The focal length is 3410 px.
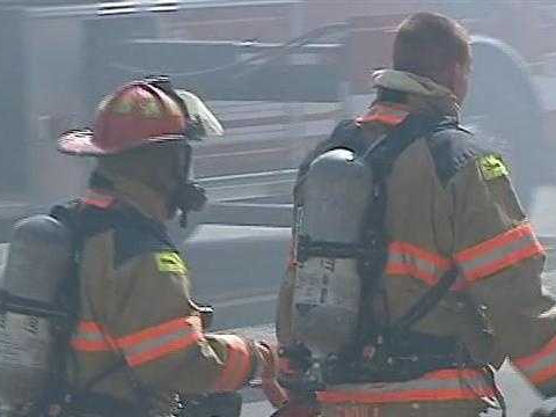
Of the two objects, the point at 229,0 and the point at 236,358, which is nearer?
the point at 236,358

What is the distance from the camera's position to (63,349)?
6.82 meters

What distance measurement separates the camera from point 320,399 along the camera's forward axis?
7.24m

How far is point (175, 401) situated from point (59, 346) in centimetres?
38

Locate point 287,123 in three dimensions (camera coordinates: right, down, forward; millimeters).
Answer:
(52, -447, 17906)

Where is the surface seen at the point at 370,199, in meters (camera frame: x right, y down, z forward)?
(0.19, -0.02, 6.92)

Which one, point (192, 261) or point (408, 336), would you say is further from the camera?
point (192, 261)

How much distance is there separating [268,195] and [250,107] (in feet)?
1.54

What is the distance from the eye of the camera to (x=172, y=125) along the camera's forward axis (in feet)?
22.7

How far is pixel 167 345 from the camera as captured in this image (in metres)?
6.72

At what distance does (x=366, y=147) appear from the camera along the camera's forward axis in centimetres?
718

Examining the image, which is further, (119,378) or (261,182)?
(261,182)

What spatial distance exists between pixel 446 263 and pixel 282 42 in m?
10.9

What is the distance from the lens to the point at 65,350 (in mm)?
6826

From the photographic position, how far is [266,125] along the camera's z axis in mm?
17860

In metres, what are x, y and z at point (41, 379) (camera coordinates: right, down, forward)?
(-0.47, 0.34, 6.76)

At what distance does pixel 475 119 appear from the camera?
1893 centimetres

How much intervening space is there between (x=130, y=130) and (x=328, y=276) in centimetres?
50

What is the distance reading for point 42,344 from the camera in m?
6.76

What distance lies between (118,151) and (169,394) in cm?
50

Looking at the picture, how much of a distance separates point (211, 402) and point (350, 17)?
11.0m
